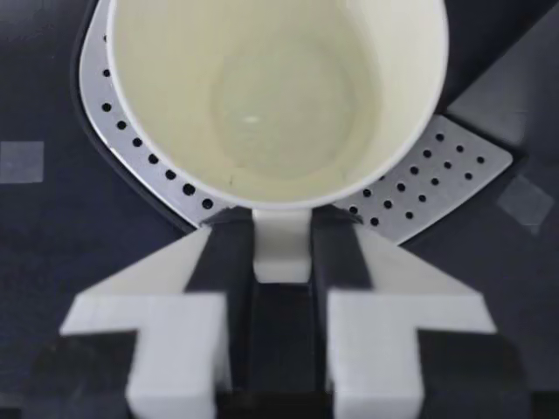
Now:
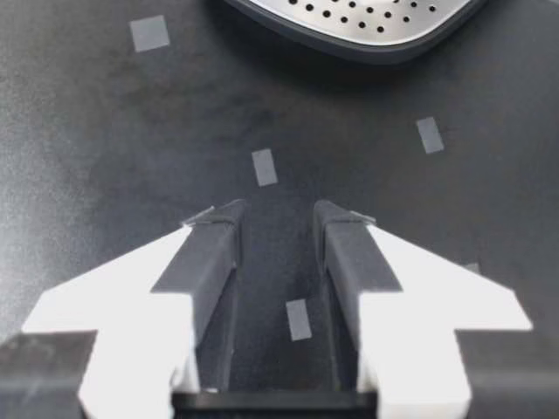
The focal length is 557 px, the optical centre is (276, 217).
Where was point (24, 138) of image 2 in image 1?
out of view
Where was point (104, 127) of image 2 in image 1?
out of view
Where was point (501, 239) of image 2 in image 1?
out of view
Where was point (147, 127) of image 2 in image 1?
out of view
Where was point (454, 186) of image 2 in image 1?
out of view
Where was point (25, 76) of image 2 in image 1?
out of view
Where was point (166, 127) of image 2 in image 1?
[11, 293]
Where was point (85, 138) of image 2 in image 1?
out of view
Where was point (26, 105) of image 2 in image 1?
out of view
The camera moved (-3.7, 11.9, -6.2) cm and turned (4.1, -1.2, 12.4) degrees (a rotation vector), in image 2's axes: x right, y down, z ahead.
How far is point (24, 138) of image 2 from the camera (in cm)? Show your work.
In image 1: out of view, so can't triangulate
Estimated depth ~ 29.3 cm
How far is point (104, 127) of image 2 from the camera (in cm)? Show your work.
In image 1: out of view, so can't triangulate
Estimated depth ~ 29.5 cm
